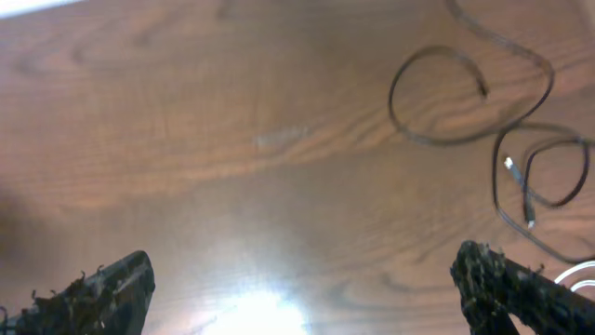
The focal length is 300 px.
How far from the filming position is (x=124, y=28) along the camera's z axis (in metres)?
0.482

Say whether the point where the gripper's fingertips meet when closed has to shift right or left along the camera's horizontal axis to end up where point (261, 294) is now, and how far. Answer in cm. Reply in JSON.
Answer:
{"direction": "left", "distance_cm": 4.6}

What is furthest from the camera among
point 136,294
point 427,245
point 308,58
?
point 308,58

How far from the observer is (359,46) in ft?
1.530

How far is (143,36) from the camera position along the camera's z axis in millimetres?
480

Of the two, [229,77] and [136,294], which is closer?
[136,294]

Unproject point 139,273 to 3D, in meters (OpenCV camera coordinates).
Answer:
(-0.045, 0.031, 0.088)

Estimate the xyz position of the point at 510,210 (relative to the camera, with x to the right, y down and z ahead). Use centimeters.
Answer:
(31.1, 6.4, 43.0)

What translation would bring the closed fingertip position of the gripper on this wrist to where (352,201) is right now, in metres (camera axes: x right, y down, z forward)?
(0.085, 0.016, 0.344)

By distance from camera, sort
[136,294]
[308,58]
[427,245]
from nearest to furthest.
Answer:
1. [136,294]
2. [427,245]
3. [308,58]

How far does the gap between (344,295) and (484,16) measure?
1.559 feet

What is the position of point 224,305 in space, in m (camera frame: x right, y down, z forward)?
(-0.100, 0.199, 0.428)

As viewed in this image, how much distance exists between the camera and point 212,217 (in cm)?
44.3

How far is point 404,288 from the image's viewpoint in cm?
42.3

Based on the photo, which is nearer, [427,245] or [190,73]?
[427,245]

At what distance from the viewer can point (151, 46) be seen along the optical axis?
477 mm

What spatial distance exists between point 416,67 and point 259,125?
254 millimetres

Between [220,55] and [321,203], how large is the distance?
277 millimetres

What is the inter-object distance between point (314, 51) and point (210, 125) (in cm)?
19.7

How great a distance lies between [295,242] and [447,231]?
21.9 centimetres

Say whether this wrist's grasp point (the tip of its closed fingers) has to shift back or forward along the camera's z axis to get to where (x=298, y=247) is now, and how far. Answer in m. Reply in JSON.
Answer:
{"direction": "forward", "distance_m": 0.339}

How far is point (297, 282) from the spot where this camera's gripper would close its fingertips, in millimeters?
358

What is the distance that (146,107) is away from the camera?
1.529 ft

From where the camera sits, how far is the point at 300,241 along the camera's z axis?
0.435m

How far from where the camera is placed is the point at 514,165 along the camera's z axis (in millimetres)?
437

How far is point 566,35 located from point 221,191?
57.5cm

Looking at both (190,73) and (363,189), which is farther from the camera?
(190,73)
